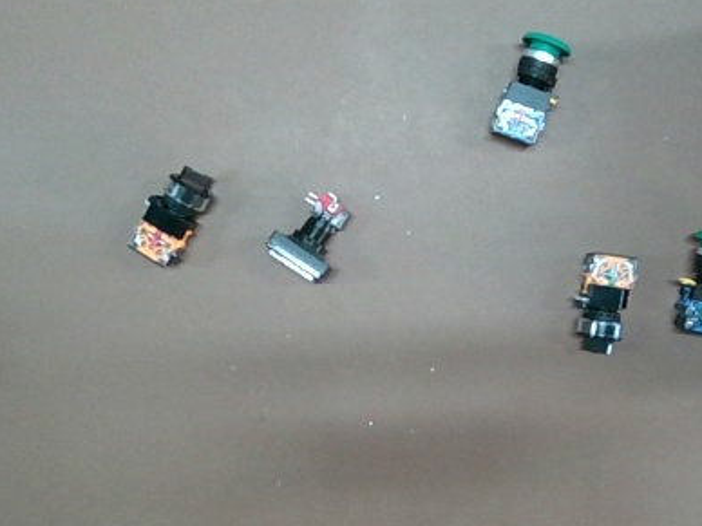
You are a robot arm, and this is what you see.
Range to the surface at (134,302)? I need it in centimetres. Use a full sentence.
The surface at (134,302) appears at a camera distance of 58.3 cm.
How far away does the surface at (559,116) sit from the point where this was shot? I need it in centimetres. Use a full sentence.
In this image, the depth of the surface at (559,116) is roughly 54.6 cm.
What's the camera depth reading for the surface at (353,87)? I need it in centimetres. Use a full sentence.
Relative to the camera, the surface at (353,87) sits at a depth of 55.9 cm.
